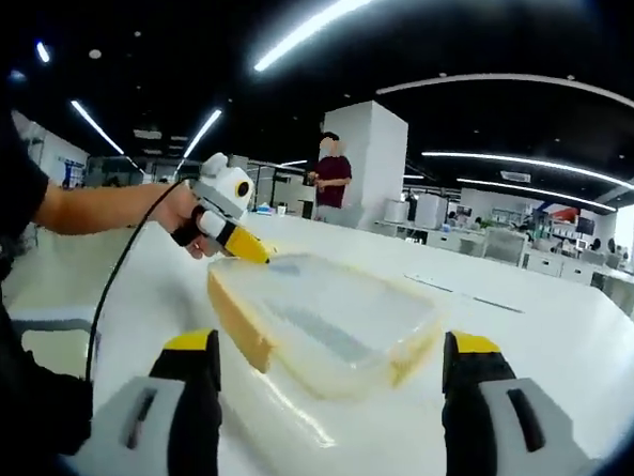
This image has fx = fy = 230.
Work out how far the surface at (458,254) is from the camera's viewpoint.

897 mm

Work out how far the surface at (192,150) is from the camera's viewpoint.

5202 mm

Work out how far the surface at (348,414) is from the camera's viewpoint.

129 mm

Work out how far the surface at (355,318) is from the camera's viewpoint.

133 mm

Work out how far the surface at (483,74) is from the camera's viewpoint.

1570 mm

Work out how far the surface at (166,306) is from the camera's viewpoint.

241 mm

